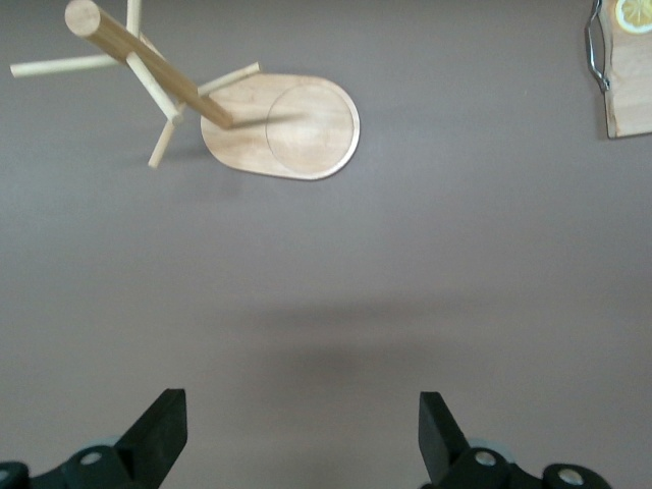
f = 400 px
Prompt: Can you tell how far pixel 561,216 is from the camera?
A) 30.5 inches
B) 20.6 inches
Response: B

Prompt: 10 inches — is pixel 431,243 closer than that to the camera?
A) No
B) Yes
Response: A

Prompt: Work out how far pixel 368,288 is from pixel 181,16.
A) 17.9 inches
B) 36.2 inches
C) 73.5 inches
D) 149.1 inches
Response: A

Prompt: what depth is pixel 435,302 at
A) 21.4 inches
B) 12.4 inches
Response: A

Prompt: What's the distance to pixel 368,288 from the camera position?
A) 21.6 inches
B) 53.6 inches
C) 34.0 inches
D) 13.7 inches
Response: A

Prompt: What is the distance between the camera and pixel 31,238?
A) 13.8 inches
B) 22.7 inches
Response: B

Prompt: What's the distance from my viewpoint to pixel 181,16?
A) 21.1 inches
B) 10.1 inches
Response: A

